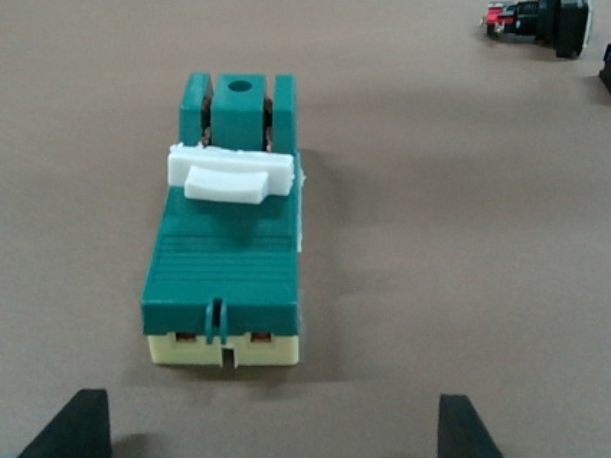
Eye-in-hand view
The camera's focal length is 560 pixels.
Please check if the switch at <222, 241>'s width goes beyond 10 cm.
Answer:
No
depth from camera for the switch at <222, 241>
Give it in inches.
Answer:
About 6.6 in
